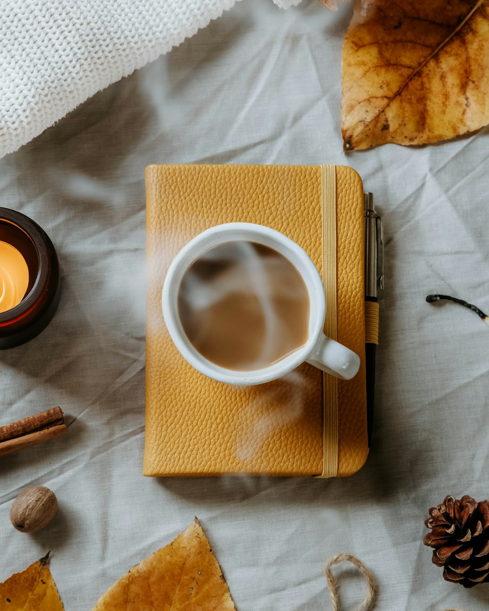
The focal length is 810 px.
**Bigger in real life: the pen clip at (379, 247) or the black pen?**
the black pen

**Tell me how far into the scene the black pen sits, measured from the camera. A rough figure will do. Spell it out.**
forty-seven centimetres

**Give the depth of the textured leather notebook cover relative to the camera. A rough figure will do. Spell it out.**
forty-six centimetres

